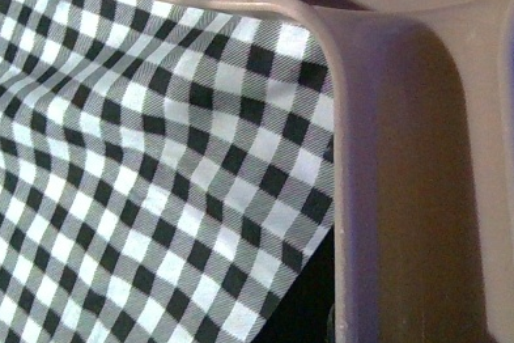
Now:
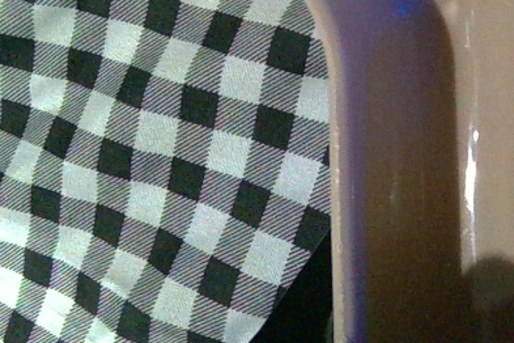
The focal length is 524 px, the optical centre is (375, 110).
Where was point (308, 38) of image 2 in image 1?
hidden
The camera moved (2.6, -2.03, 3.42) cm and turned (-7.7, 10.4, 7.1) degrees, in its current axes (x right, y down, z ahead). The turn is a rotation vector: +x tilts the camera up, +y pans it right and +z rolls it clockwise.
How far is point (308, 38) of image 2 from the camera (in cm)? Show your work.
In image 1: hidden, so can't triangulate
Depth ~ 13.1 cm
